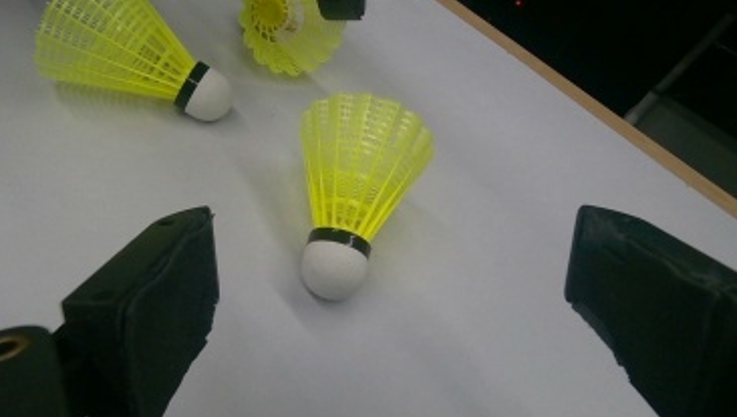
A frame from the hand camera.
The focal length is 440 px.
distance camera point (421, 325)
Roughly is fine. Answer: 7in.
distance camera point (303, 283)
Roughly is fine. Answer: 7in.
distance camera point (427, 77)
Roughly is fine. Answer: 14in.
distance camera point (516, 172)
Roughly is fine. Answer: 12in.
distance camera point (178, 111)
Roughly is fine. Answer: 9in.
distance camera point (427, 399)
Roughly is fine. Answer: 7in.
